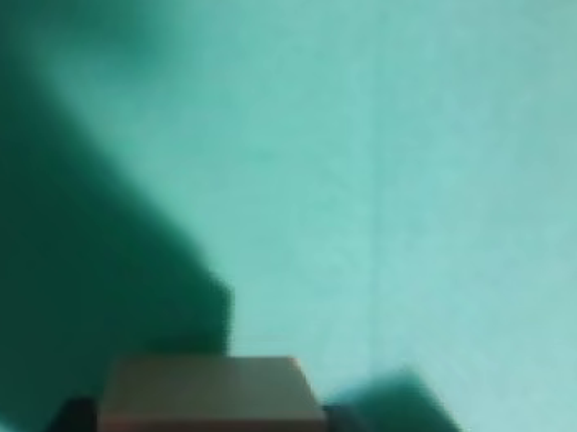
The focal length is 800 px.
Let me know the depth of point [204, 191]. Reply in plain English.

It's about 14.2 cm away.

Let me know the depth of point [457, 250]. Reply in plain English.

It's about 16.4 cm away.

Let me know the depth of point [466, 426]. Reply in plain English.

It's about 16.9 cm away.

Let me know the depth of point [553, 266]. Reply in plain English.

It's about 17.3 cm away.

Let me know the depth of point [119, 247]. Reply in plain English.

It's about 13.7 cm away.

